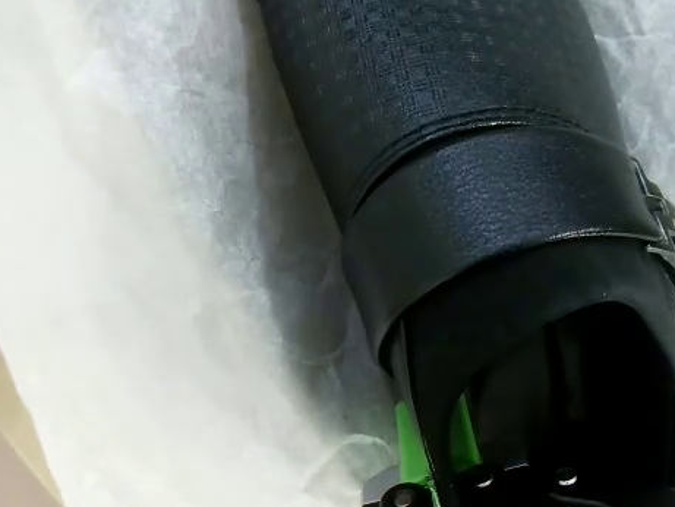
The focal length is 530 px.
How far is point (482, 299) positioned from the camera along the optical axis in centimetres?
8.9

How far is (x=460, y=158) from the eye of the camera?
0.096 metres

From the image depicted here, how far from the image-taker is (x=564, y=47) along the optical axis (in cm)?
10.6

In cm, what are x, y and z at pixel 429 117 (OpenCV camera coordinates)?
(1.8, -2.7, 10.1)

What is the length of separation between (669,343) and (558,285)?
34 millimetres

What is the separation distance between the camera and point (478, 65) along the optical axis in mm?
101

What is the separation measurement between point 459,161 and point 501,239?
0.058ft

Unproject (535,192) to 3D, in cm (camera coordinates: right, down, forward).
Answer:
(3.5, -1.1, 8.9)

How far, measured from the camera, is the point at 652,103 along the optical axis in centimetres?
14.0

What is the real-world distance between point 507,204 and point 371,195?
0.098 ft

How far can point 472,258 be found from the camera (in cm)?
8.9

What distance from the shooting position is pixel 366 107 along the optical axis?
0.358ft

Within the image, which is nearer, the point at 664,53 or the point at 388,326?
the point at 388,326

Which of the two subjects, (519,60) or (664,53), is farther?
(664,53)

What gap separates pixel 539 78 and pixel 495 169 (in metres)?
0.026

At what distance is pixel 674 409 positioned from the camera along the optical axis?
97 millimetres

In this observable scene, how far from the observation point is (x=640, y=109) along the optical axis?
142mm

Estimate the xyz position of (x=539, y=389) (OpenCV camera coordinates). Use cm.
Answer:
(5.0, 3.3, 12.0)

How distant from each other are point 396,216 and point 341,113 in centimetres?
2.8

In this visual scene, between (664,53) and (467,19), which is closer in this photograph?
(467,19)

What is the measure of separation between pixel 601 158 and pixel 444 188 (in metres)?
0.032
